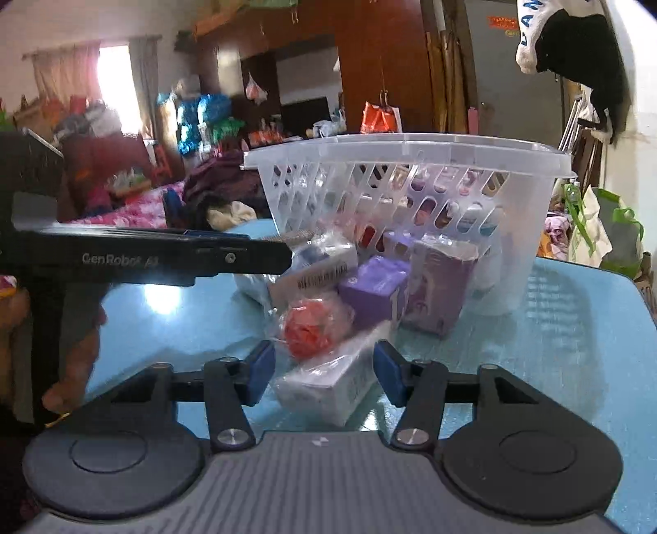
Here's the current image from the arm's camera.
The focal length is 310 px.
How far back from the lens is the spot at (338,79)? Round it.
2.7 meters

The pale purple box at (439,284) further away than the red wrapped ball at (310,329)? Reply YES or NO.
YES

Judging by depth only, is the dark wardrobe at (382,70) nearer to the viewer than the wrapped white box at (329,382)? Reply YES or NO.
NO

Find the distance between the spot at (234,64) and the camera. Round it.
2.7 meters

